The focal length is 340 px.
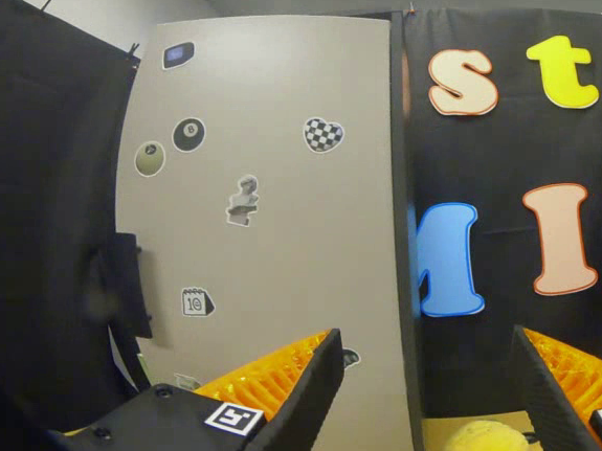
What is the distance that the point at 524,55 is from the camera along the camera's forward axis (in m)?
0.643

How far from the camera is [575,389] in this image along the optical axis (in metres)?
0.070

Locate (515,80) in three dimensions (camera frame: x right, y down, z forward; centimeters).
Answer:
(50.2, -42.1, 65.2)

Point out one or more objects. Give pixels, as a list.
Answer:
- pale grey shoe cabinet (268, 227)
- dark fitting (124, 285)
- slipper (485, 449)

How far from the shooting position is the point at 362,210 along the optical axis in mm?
426

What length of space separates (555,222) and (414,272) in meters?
0.438

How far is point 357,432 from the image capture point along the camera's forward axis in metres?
0.443

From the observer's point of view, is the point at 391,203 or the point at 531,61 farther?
the point at 531,61

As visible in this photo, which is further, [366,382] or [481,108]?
[481,108]

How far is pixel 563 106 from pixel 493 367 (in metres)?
0.755

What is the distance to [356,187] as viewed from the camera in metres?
0.426

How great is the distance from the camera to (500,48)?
26.52 inches

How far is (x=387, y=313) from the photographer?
1.378 ft

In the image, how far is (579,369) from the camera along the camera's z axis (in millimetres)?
79

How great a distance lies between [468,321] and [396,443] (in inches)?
14.94

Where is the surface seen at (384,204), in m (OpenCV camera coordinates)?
(0.104, -0.030, 0.418)

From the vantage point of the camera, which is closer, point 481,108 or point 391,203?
point 391,203

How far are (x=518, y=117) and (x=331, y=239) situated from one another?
23.18 inches
